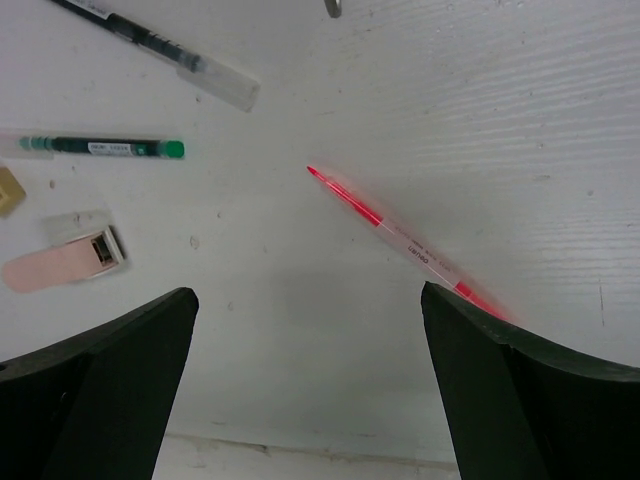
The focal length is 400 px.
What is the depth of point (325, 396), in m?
0.25
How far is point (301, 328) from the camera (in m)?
0.24
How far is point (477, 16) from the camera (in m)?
0.16
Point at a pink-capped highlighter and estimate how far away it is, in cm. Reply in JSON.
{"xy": [394, 234], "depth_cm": 20.1}
